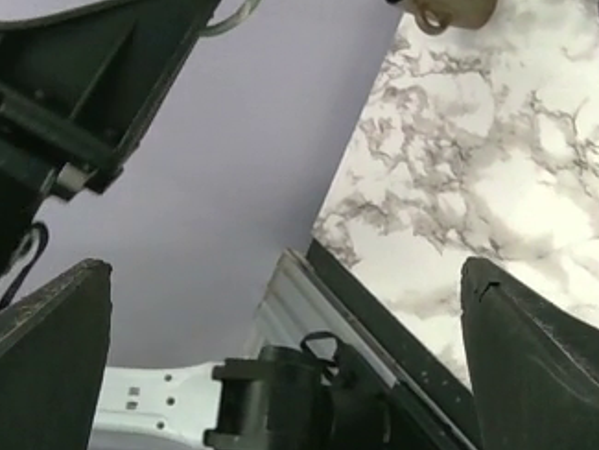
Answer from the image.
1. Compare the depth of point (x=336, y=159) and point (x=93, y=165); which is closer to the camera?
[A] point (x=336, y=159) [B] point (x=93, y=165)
B
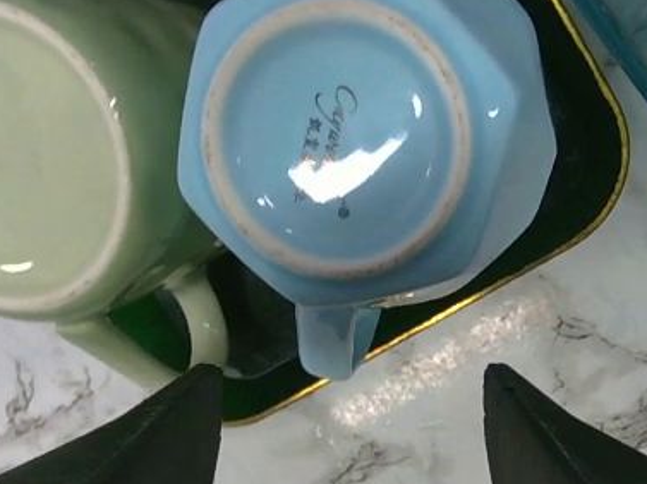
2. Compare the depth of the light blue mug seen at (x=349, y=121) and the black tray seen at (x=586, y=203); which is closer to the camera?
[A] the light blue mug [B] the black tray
A
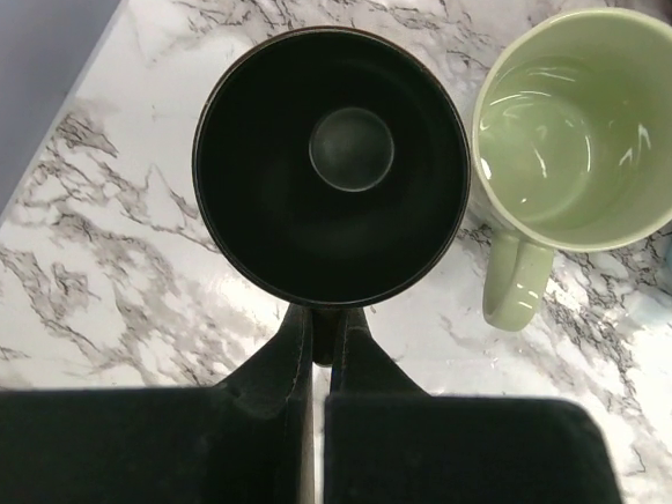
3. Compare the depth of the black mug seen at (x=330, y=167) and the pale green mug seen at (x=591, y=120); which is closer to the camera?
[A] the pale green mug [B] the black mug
B
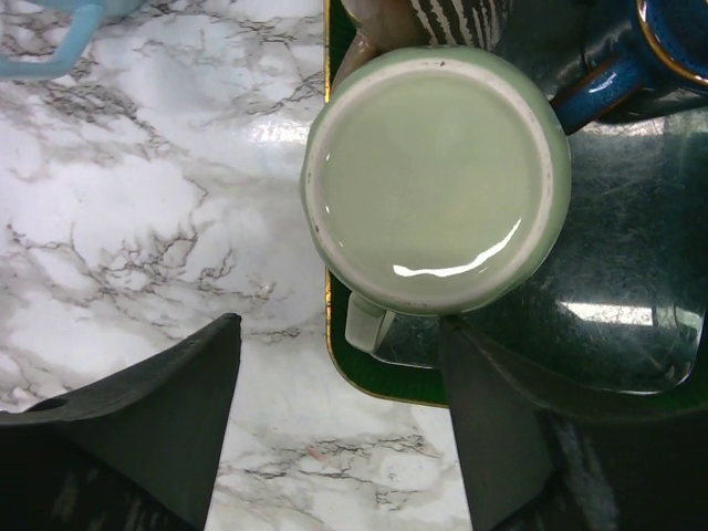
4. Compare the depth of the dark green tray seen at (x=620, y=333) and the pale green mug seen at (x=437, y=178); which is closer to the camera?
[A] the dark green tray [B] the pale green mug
B
